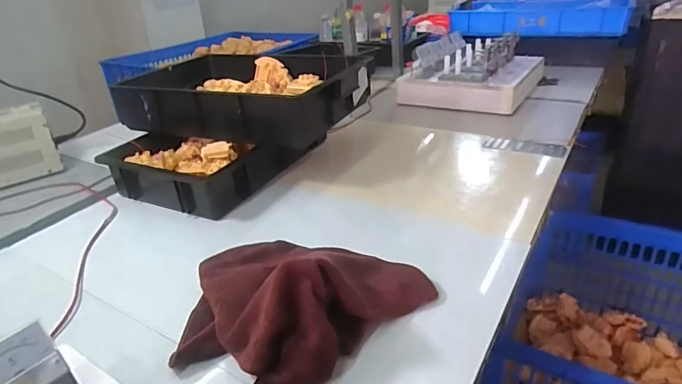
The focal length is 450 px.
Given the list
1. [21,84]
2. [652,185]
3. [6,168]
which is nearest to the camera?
[6,168]

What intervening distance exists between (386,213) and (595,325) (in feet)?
3.149

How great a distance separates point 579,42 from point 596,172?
50.4cm

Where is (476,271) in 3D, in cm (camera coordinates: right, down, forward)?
(18.4, 10.8, 62.3)

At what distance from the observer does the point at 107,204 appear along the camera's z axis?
847 millimetres

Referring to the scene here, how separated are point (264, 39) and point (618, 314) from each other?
5.801ft

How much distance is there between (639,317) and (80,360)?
1439 mm

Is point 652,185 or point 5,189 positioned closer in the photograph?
point 5,189

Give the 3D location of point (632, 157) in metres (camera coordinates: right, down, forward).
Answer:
(1.008, -0.120, 1.606)

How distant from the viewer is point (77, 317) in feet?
1.940

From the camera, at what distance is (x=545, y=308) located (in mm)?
1425

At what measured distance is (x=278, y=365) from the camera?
1.552ft

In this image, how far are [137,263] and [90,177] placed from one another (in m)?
0.394

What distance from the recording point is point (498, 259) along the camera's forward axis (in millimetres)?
636

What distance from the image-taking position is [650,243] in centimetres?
128.7

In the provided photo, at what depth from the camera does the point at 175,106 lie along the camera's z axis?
2.825 ft

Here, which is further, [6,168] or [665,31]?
[665,31]

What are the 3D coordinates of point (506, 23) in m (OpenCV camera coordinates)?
(0.579, -0.591, 1.598)

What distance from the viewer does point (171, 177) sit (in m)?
0.887

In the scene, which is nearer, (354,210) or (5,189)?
(354,210)

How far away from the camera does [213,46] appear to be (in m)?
2.050

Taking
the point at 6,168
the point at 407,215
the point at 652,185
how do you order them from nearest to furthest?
the point at 407,215 → the point at 6,168 → the point at 652,185

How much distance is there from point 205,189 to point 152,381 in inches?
14.29
